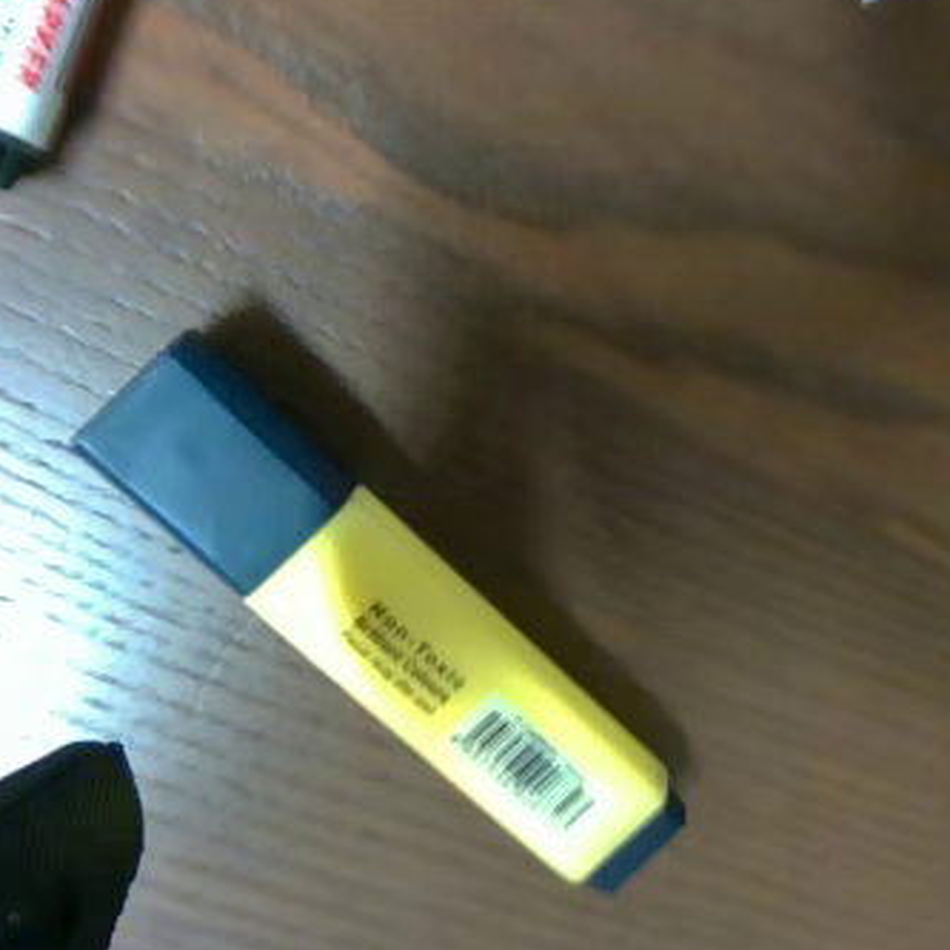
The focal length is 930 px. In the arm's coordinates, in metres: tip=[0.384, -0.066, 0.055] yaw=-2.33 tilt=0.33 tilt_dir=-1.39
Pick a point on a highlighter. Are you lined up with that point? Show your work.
Highlighter: at (329, 569)
Where the gripper would land: (493, 634)
Error right in the picture ≈ -0.024 m
Error up in the picture ≈ 0.012 m
Picture right, in the arm's axes = (cos(yaw), sin(yaw)) = (cos(-2.33), sin(-2.33)) = (-0.688, -0.725)
Picture up, in the arm's axes = (-sin(yaw), cos(yaw)) = (0.725, -0.688)
Move = error right × picture right + error up × picture up = -0.024 × (-0.688, -0.725) + 0.012 × (0.725, -0.688) = (0.025, 0.009) m
New position = tip + move = (0.384, -0.066) + (0.025, 0.009) = (0.409, -0.057) m
Length of the move = √(0.025² + 0.009²) = 0.027 m
Lined up (within 0.02 m)? 0.027 ≥ 0.02, so no
